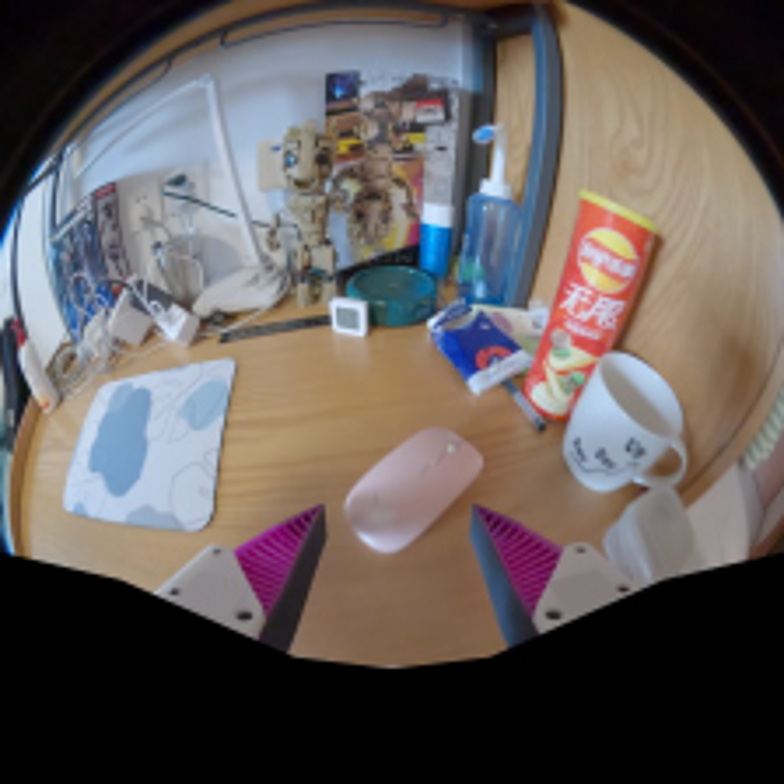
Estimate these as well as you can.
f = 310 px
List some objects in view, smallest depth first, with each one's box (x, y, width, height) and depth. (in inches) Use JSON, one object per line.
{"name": "red chip canister", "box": [522, 189, 136, 231], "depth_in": 6.0}
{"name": "white mug", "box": [564, 354, 122, 140], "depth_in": 6.5}
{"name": "pink computer mouse", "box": [343, 427, 140, 126], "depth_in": 8.0}
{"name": "robot figurine", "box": [284, 122, 52, 186], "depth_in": 10.2}
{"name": "blue snack packet", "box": [427, 301, 105, 95], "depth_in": 12.4}
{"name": "white power adapter", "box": [154, 304, 46, 42], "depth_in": 12.8}
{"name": "clear blue pump bottle", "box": [458, 126, 64, 178], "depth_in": 13.2}
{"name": "small white square device", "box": [329, 298, 39, 38], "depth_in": 13.8}
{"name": "blue bottle", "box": [420, 203, 32, 77], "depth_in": 14.9}
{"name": "green round container", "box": [346, 266, 92, 60], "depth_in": 15.3}

